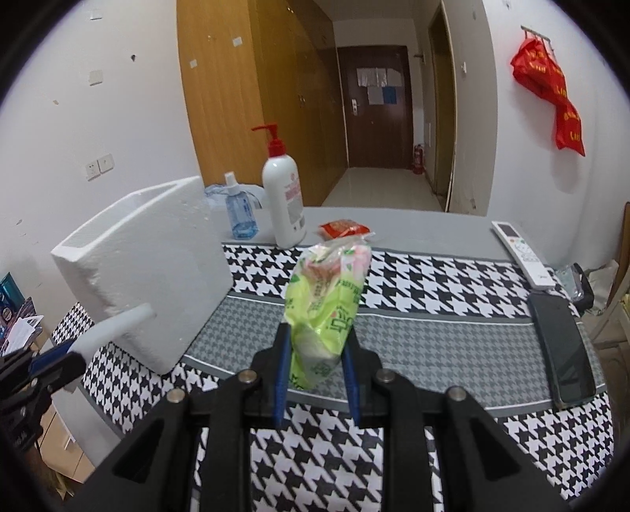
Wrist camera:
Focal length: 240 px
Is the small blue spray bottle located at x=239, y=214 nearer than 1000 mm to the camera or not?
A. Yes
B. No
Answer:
A.
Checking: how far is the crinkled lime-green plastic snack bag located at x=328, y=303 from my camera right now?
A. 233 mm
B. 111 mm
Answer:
B.
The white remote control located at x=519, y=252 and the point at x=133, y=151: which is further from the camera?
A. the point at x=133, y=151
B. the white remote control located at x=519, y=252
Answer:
A.
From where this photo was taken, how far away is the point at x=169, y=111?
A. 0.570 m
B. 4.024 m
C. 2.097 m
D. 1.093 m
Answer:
D.
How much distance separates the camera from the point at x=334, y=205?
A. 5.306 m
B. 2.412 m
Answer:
B.
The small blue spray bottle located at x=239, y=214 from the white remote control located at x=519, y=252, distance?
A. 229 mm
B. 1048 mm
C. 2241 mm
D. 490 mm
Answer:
D.
